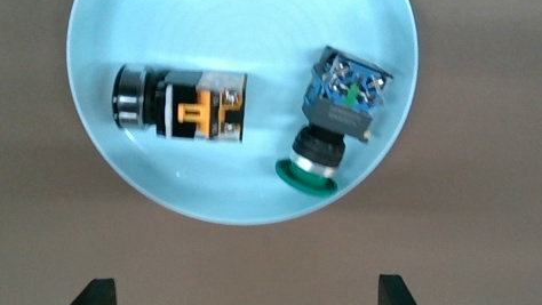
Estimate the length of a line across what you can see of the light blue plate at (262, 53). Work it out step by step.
Real size ≈ 18.2 cm
Edge pixels: (68, 53), (416, 53)
Size in the image = 416 − 68 = 348 px
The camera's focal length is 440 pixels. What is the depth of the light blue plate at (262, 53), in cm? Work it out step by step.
Depth = focal length × real size / size in the image = 440 × 18.2 / 348 = 23.0 cm
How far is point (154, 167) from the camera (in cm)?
26.3
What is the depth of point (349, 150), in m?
0.264
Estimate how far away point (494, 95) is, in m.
0.270
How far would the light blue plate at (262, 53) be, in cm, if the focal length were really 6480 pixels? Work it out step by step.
Depth = focal length × real size / size in the image = 6480 × 18.2 / 348 = 338.9 cm
